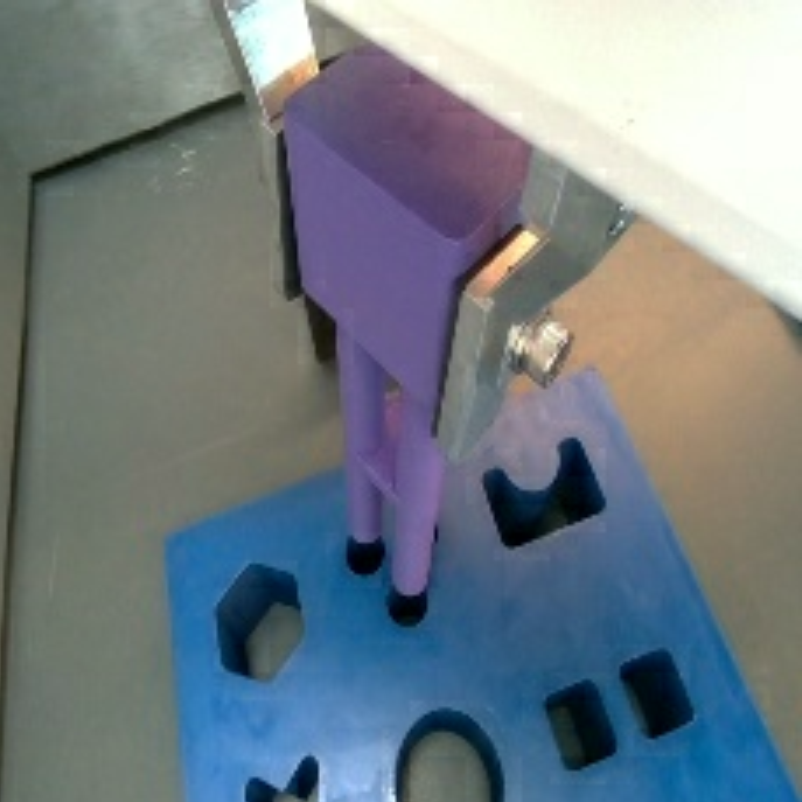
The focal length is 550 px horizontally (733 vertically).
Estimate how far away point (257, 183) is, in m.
0.43
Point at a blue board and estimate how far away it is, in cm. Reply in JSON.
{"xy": [632, 751], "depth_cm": 21.4}
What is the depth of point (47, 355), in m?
0.40
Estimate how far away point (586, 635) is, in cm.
23.2
